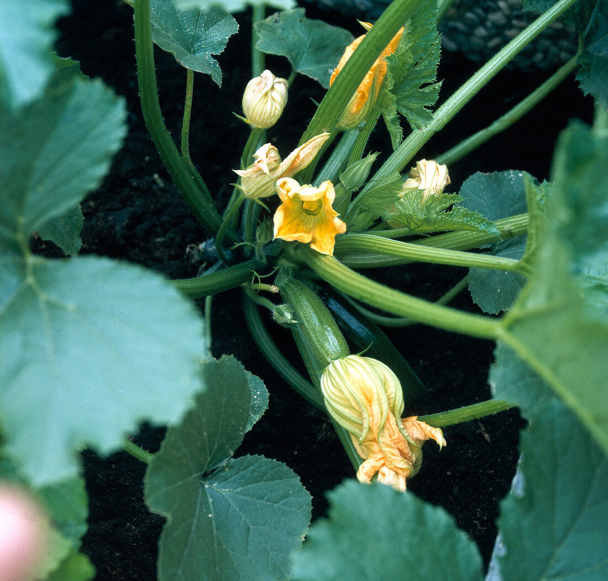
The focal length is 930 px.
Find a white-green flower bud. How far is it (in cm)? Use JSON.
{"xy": [265, 100], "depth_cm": 75.1}
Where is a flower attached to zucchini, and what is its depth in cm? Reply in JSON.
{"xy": [376, 418], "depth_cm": 68.8}
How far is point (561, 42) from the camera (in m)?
1.00
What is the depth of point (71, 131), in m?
0.57
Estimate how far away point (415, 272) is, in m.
0.99
